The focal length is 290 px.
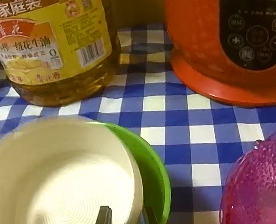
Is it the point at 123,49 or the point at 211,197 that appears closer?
the point at 211,197

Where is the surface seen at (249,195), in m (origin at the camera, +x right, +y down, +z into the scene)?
(0.089, 0.064, 0.220)

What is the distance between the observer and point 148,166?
18.5cm

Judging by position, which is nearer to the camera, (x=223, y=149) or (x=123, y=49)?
(x=223, y=149)

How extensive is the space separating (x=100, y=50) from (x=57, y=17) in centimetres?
7.7

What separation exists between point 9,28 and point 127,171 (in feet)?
0.78

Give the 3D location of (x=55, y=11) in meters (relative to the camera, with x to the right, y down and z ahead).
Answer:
(-0.089, -0.112, 0.310)

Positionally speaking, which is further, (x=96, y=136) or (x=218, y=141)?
(x=218, y=141)

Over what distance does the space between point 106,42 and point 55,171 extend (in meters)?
0.22

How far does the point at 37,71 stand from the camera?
35.2 centimetres

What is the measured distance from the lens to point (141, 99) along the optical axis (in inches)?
15.17

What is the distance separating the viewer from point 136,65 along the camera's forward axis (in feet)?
1.46

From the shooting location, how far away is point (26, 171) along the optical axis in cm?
18.9

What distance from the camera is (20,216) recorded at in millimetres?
181

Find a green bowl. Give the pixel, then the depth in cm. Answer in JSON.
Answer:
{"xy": [154, 170], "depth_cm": 18.0}

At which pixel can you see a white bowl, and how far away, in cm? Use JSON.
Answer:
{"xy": [62, 182], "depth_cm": 19.4}

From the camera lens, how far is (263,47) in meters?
0.28

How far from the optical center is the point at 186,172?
288 mm

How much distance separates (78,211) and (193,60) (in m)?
0.24
